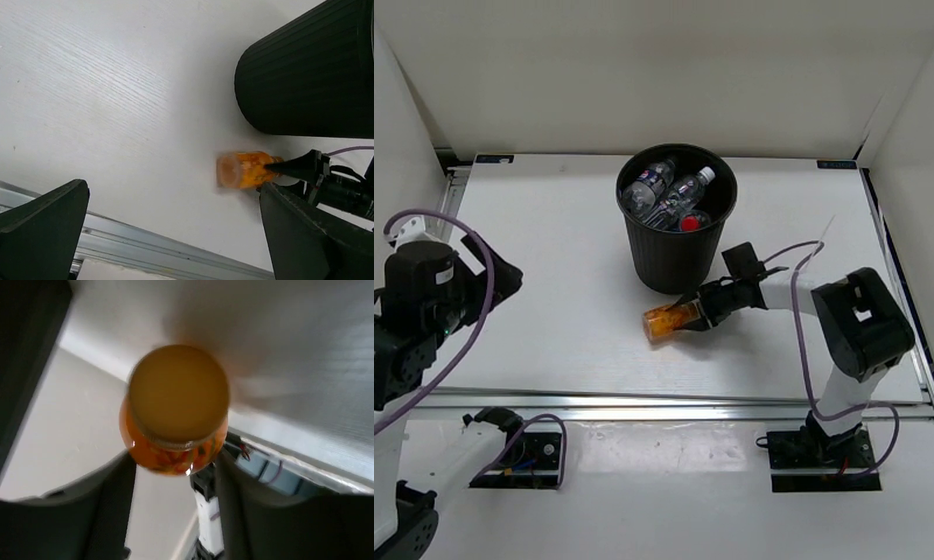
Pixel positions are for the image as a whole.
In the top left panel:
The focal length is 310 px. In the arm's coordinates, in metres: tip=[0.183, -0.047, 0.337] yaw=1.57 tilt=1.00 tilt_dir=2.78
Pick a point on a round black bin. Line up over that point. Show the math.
Round black bin: at (308, 70)
Going straight down, the gripper lands at: (69, 167)
Gap right in the image ≈ 0.266 m
Gap up in the image ≈ 0.127 m
Image right, in the arm's axes = (cos(yaw), sin(yaw)) = (cos(1.57), sin(1.57)) = (0.001, 1.000)
Image up, in the arm's axes = (-sin(yaw), cos(yaw)) = (-1.000, 0.001)
Move = gap right × image right + gap up × image up = 0.266 × (0.001, 1.000) + 0.127 × (-1.000, 0.001) = (-0.127, 0.266) m
Goal = tip + move = (0.183, -0.047) + (-0.127, 0.266) = (0.056, 0.219) m
Distance to move = √((-0.127)² + 0.266²) = 0.295 m
Lined up before moving (within 0.02 m)? 0.295 ≥ 0.02, so no
